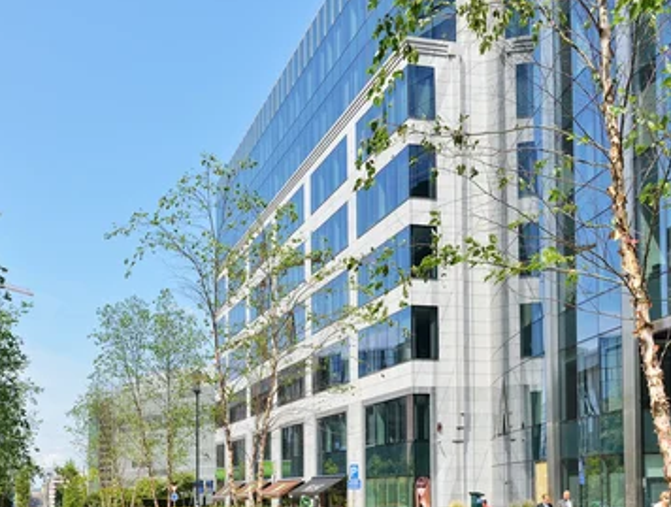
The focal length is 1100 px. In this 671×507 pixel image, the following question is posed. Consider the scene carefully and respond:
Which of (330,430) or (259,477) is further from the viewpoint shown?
(330,430)

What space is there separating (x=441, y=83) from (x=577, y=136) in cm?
4439

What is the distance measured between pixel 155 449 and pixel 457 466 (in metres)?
14.7

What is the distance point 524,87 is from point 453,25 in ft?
28.7

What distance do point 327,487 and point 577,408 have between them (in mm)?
24569

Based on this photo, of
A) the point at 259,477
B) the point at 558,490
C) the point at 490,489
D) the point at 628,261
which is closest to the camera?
the point at 628,261

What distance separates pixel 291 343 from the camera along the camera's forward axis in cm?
2845

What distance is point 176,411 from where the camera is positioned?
4822 centimetres

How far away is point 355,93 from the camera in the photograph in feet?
188

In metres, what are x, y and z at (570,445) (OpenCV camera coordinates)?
(8.52, 7.01, 40.47)

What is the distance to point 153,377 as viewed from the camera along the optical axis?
4784cm

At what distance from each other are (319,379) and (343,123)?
570 inches

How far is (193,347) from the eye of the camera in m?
45.9

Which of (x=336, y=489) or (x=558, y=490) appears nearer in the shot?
(x=558, y=490)

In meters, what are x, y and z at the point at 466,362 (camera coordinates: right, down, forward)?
(6.09, 5.10, 51.71)

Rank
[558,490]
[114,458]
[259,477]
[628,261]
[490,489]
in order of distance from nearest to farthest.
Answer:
[628,261]
[259,477]
[558,490]
[490,489]
[114,458]

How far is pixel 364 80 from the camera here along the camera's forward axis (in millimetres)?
55454

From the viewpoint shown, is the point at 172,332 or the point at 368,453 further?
the point at 368,453

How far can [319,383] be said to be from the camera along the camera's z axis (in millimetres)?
62050

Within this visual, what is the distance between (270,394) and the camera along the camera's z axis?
88.7ft

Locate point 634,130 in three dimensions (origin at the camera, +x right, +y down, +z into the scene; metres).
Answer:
(2.57, -1.05, 9.81)

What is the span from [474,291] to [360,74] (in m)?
12.5

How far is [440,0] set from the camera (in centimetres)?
1022
